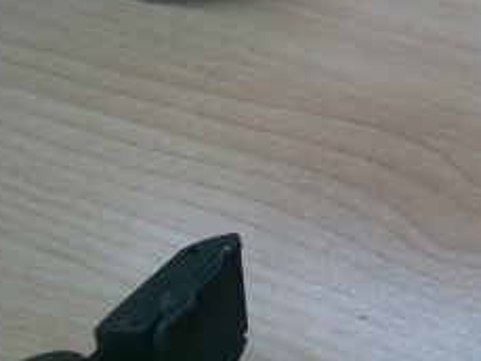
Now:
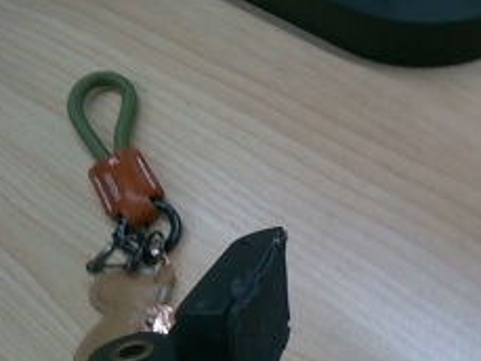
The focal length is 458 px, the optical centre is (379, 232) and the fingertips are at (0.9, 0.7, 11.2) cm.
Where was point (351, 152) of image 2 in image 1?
[161, 106]
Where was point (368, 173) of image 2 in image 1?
[184, 127]
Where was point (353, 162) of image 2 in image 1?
[164, 118]
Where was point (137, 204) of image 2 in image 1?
out of view
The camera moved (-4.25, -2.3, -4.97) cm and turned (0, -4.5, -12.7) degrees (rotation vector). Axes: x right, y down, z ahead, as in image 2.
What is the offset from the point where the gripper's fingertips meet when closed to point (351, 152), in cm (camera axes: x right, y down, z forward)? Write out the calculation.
Same point in image 1: (161, 106)
Lens distortion: small
Without the rotation = (161, 106) rotated by (0, 4.5, 12.7) degrees = (235, 70)
Disparity in x = 235 − 351 = -116 px
Pixels from centre = 235 − 379 = -144 px
Depth = (focal length × move right − pixels from centre × move ahead) / disparity = (458 × (-4.25) − (-144) × (-4.97)) / (-116) = (-1946.5 − 715.68) / (-116) = -2662.18 / (-116) = 22.9 cm
Right of the camera = (x − centre x) × depth / focal length = (351 − 379) × 22.9 / 458 = -1.4 cm
Down from the camera = (y − centre y) × depth / focal length = (152 − 232) × 22.9 / 458 = -4.0 cm
From the fingertips = (right, down, depth) − fingertips = (-1.4, -4.0, 22.9) − (0.9, 0.7, 11.2) = (-2.3, -4.7, 11.7) cm
Is that point where the fingertips would close? no
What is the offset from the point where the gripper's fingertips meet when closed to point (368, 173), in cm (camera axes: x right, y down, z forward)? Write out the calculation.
Same point in image 1: (184, 127)
Lens distortion: small
Without the rotation = (184, 127) rotated by (0, 4.5, 12.7) degrees = (252, 95)
Disparity in x = 252 − 368 = -116 px
Pixels from centre = 252 − 379 = -127 px
Depth = (focal length × move right − pixels from centre × move ahead) / disparity = (458 × (-4.25) − (-127) × (-4.97)) / (-116) = (-1946.5 − 631.19) / (-116) = -2577.69 / (-116) = 22.2 cm
Right of the camera = (x − centre x) × depth / focal length = (368 − 379) × 22.2 / 458 = -0.5 cm
Down from the camera = (y − centre y) × depth / focal length = (173 − 232) × 22.2 / 458 = -2.9 cm
From the fingertips = (right, down, depth) − fingertips = (-0.5, -2.9, 22.2) − (0.9, 0.7, 11.2) = (-1.4, -3.6, 11.0) cm
Is that point where the fingertips would close? no
